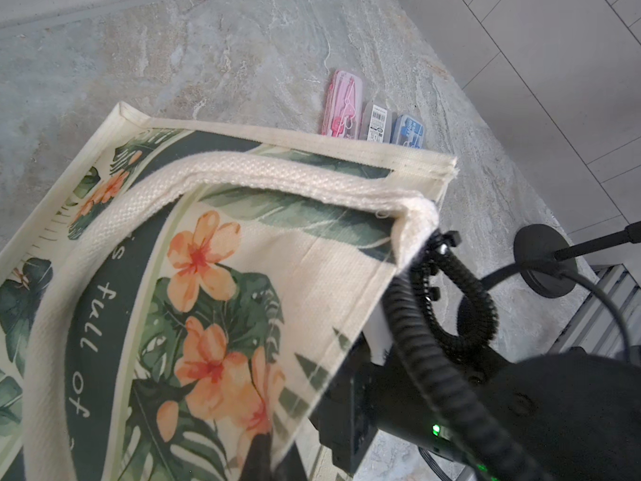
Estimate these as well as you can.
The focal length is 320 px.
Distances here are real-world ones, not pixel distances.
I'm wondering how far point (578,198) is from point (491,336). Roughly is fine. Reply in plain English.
Roughly 63cm in a straight line.

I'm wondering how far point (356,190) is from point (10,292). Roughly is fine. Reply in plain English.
Roughly 29cm in a straight line.

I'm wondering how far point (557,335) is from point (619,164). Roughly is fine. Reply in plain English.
Roughly 30cm in a straight line.

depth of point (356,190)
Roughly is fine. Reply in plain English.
Depth: 13cm.

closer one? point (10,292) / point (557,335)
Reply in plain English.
Point (10,292), it seems.

